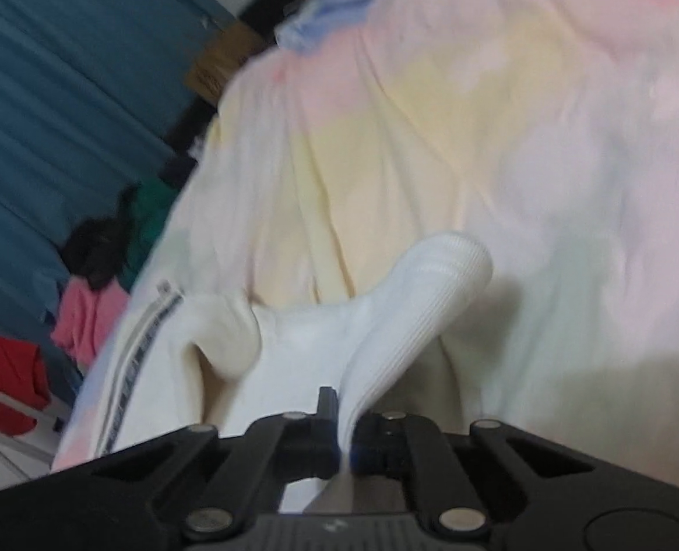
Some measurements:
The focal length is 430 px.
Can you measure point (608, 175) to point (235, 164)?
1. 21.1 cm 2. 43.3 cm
2
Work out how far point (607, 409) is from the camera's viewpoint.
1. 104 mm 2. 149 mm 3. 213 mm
2
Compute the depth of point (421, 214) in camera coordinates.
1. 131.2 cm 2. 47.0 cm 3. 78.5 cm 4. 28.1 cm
4
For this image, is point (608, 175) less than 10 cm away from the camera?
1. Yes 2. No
2
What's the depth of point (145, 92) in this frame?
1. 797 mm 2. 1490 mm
2
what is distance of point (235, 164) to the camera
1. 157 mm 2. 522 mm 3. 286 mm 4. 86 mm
2
